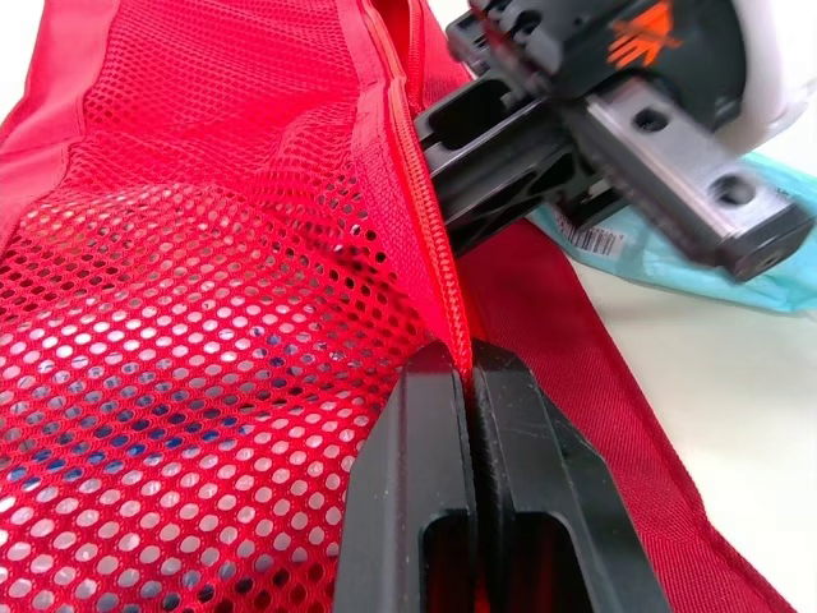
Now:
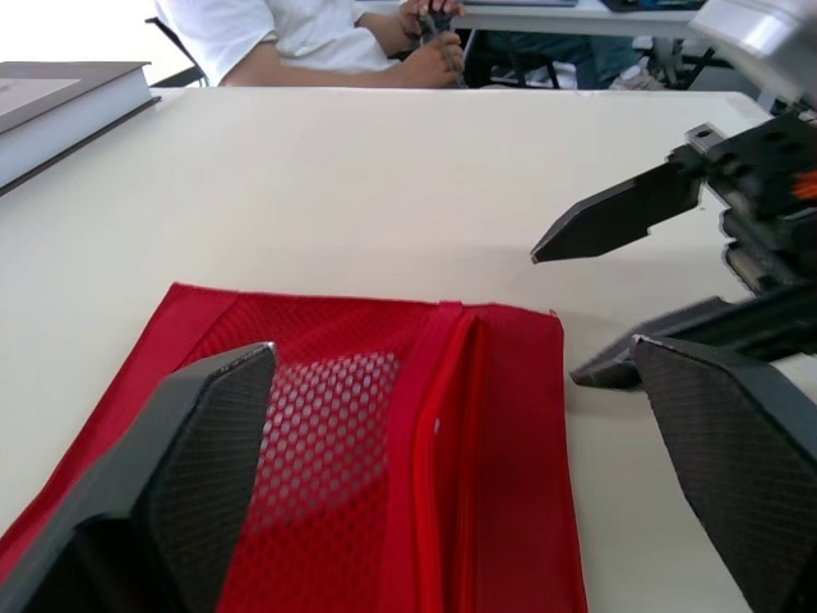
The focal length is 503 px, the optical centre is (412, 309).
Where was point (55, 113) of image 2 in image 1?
out of view
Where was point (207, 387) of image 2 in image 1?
on the gripper
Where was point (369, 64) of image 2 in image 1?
out of view
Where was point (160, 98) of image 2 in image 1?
out of view
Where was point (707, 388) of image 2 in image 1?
on the gripper
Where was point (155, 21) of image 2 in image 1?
out of view
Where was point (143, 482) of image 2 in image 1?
on the gripper
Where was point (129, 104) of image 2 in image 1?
out of view
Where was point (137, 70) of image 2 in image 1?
out of view
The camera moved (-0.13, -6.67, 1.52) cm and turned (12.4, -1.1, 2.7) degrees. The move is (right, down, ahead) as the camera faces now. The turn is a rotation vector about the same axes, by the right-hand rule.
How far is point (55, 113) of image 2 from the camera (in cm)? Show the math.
Same point in image 1: out of view, so can't triangulate
Depth ≈ 41.9 cm
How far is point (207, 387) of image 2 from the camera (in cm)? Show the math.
Same point in image 1: it moves with the camera, so can't triangulate
Depth ≈ 7.4 cm
